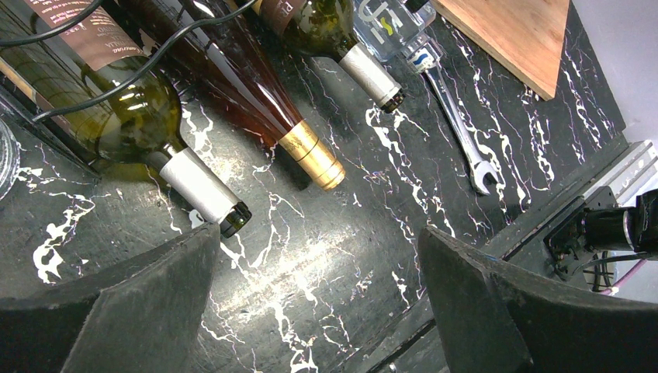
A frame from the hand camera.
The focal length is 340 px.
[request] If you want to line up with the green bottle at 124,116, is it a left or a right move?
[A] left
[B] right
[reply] [A] left
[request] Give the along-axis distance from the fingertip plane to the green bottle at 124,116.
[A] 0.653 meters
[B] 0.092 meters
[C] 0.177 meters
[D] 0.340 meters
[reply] [B] 0.092 meters
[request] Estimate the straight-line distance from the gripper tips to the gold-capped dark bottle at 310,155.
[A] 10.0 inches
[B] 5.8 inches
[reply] [B] 5.8 inches
